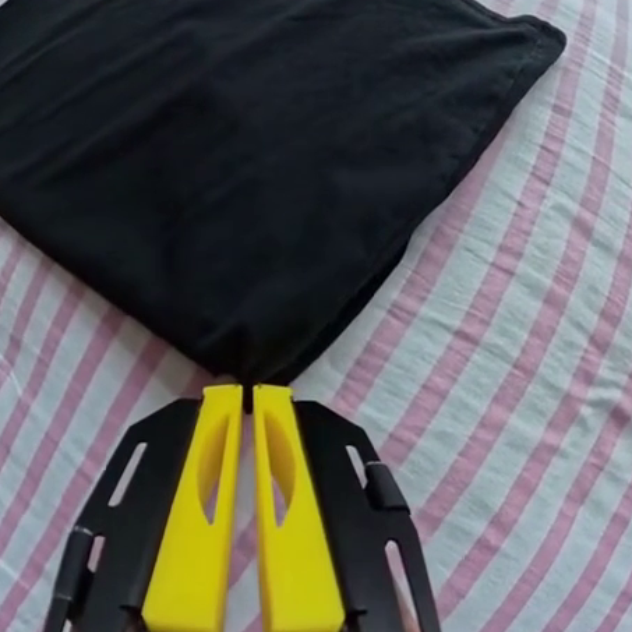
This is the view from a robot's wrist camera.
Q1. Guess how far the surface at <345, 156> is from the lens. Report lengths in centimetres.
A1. 25.3 cm

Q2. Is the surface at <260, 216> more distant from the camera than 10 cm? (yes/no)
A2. yes

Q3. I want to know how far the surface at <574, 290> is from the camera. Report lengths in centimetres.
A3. 24.0 cm

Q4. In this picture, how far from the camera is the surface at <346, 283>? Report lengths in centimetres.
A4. 23.7 cm

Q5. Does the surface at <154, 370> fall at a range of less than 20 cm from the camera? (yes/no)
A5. no

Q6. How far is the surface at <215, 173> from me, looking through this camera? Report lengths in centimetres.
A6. 25.3 cm

